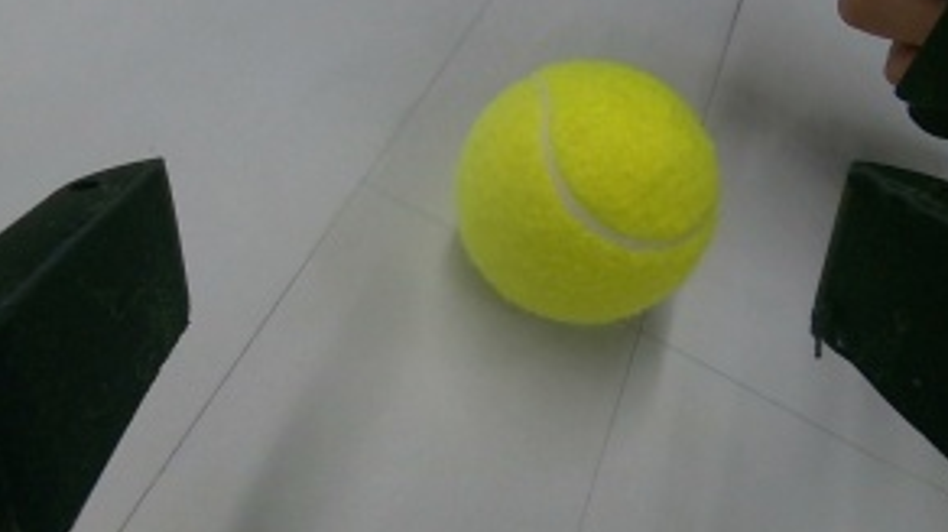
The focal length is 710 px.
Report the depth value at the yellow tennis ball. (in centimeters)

15.1 centimeters

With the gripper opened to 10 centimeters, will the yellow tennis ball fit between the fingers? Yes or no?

Yes

